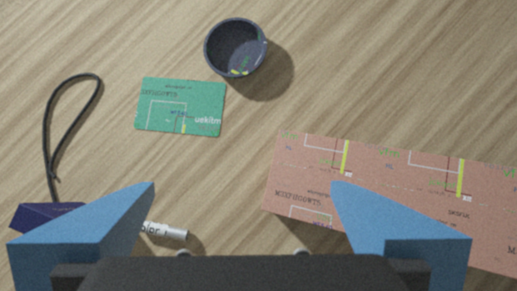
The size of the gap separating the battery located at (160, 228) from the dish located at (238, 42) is 14 cm.
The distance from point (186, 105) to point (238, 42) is 8 cm.
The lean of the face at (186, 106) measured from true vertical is 90 degrees.
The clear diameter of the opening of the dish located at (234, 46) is 6 cm.
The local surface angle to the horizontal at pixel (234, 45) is 0 degrees.
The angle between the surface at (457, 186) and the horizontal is 14 degrees.
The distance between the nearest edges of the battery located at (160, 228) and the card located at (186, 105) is 8 cm.
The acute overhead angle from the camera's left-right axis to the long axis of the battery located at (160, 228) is 10 degrees.
